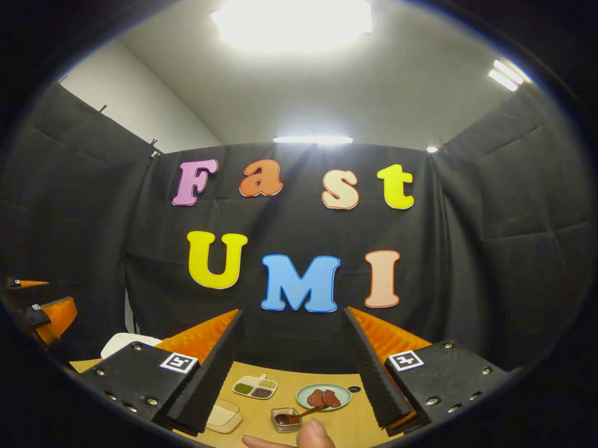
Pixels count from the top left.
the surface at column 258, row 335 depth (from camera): 80.0 centimetres
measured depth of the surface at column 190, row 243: 90.3 centimetres
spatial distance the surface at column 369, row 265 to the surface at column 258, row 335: 64.2 centimetres
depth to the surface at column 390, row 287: 79.4 centimetres
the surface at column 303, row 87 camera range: 174.9 centimetres
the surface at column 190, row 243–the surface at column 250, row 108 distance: 218.8 centimetres
